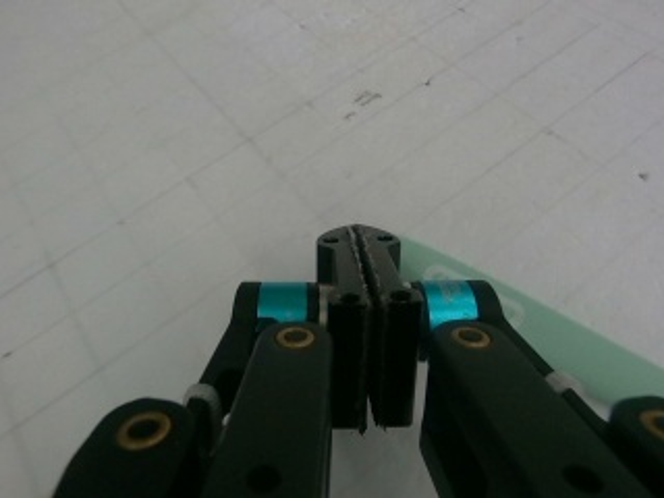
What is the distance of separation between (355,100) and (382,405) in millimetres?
106

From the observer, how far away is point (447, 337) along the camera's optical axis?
7.0cm

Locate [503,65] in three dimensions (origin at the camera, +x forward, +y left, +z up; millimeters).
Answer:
(153, -57, 61)

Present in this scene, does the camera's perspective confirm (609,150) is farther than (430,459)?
Yes

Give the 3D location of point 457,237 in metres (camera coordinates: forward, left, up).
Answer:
(0.123, -0.033, 0.003)

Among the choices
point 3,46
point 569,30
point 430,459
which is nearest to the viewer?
point 430,459

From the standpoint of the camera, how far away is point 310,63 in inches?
6.36

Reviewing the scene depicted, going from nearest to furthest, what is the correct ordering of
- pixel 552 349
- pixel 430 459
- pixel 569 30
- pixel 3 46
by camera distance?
1. pixel 430 459
2. pixel 552 349
3. pixel 569 30
4. pixel 3 46

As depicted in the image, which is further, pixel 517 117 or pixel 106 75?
pixel 106 75

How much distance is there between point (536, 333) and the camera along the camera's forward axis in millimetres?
109

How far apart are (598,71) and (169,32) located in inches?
6.19

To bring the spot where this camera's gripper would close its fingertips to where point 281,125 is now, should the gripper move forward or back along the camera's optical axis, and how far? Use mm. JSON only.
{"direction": "forward", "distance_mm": 35}

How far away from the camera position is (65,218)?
5.39 inches

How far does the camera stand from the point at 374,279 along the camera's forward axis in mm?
81

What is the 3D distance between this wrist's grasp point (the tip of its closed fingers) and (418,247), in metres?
0.024

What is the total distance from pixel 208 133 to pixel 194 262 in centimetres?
4.9

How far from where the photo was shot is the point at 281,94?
155 millimetres

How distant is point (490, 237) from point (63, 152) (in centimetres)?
14.2

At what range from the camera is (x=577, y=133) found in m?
0.136

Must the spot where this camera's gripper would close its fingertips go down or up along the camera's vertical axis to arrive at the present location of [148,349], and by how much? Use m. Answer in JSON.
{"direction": "down", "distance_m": 0.020}

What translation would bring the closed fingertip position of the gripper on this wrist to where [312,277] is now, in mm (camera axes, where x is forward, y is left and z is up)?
(8, 8, -1)

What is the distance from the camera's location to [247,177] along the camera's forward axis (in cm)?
13.9

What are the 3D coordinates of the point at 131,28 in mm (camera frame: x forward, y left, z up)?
(183, 84, 92)

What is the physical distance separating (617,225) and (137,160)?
0.468ft

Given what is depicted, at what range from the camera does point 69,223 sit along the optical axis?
0.447 ft

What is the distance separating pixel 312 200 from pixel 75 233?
0.074m

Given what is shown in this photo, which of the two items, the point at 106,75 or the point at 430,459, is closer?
the point at 430,459
